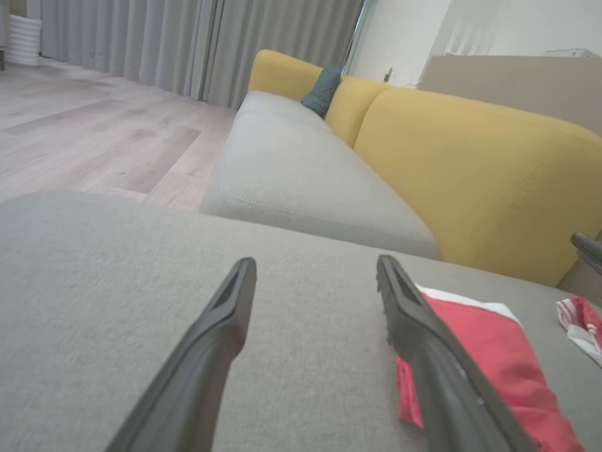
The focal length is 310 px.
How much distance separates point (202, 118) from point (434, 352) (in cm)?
291.9

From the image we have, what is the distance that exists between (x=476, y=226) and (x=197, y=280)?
2.136 feet

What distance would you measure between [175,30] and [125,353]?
3.806 meters

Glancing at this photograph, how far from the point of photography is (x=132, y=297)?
26.4cm

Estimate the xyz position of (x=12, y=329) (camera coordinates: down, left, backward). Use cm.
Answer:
(7.3, 20.4, -21.3)

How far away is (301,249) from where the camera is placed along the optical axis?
0.420 m

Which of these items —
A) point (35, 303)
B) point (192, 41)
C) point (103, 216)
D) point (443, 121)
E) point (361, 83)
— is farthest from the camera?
point (192, 41)

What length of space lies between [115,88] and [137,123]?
1.069m

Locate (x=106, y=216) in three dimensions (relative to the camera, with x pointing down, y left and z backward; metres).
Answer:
(-0.012, 0.235, -0.378)

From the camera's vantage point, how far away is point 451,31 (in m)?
1.657

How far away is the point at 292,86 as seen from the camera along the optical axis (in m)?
2.658

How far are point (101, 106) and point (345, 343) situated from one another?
2493mm

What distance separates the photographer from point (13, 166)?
112.6 cm

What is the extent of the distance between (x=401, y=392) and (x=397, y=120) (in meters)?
1.186

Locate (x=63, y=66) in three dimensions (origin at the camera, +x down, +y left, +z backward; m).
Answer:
(-1.537, 2.287, -3.000)

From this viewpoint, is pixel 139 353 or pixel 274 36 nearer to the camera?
pixel 139 353

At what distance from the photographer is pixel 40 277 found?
26.0 centimetres

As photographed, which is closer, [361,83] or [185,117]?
[361,83]

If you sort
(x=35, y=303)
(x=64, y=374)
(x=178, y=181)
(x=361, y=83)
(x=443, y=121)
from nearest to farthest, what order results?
(x=64, y=374), (x=35, y=303), (x=443, y=121), (x=178, y=181), (x=361, y=83)

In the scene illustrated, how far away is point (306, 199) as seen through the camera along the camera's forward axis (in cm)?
67.1

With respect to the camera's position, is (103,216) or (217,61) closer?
(103,216)

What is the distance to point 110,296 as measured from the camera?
0.259 meters

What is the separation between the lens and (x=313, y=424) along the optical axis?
205 mm
